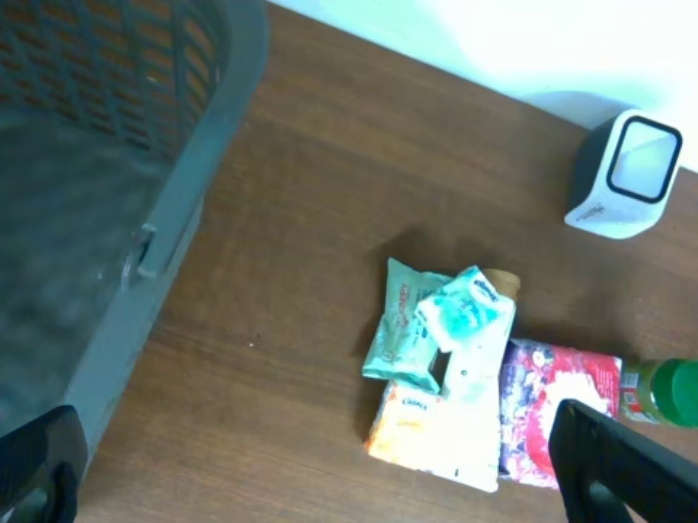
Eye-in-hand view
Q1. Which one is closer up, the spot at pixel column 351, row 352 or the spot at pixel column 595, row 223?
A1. the spot at pixel column 351, row 352

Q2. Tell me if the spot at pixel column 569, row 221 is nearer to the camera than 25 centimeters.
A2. no

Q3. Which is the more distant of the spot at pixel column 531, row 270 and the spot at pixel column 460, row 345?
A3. the spot at pixel column 531, row 270

